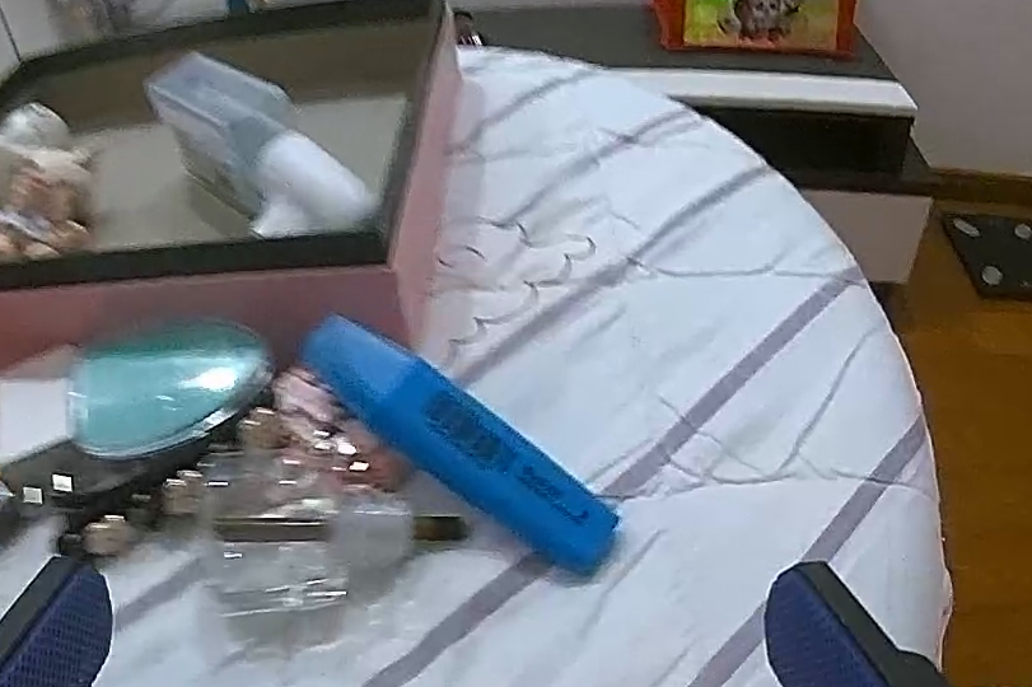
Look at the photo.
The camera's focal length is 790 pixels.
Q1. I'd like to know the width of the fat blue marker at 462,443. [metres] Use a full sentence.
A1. The width across the fat blue marker at 462,443 works out to 0.025 m.

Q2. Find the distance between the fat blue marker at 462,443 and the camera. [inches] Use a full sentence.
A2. The fat blue marker at 462,443 is at a depth of 8.5 in.

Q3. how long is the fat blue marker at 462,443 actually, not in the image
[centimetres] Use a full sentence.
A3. Judging from the image, the fat blue marker at 462,443 is about 10.7 cm long.

